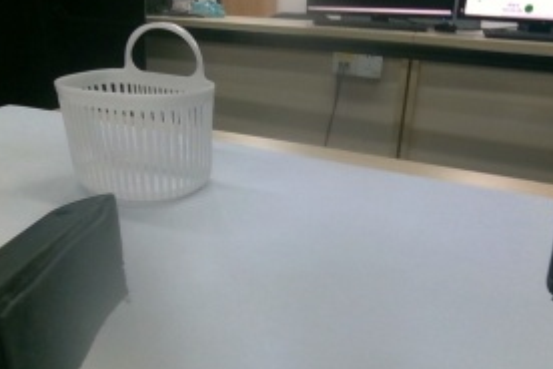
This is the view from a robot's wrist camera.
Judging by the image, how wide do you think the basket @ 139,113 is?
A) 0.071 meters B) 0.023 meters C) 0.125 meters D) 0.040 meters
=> C)
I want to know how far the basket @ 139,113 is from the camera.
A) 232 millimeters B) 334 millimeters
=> B)
